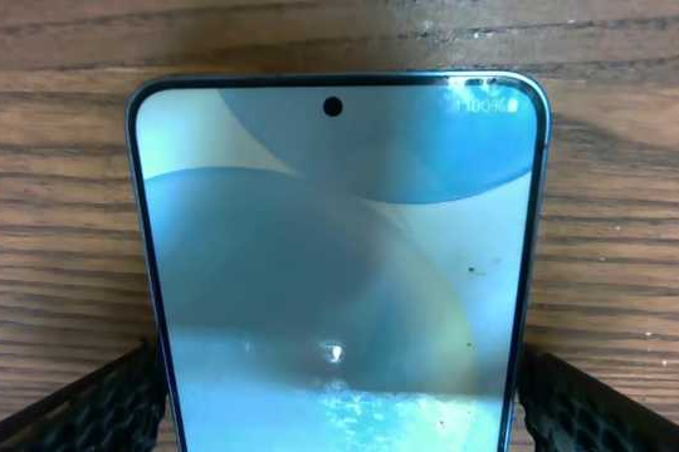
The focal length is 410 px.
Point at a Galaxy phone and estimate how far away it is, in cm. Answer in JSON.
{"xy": [336, 252], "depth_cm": 8.0}
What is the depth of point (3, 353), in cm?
9.9
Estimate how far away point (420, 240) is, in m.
0.079
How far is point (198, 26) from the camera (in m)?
0.076
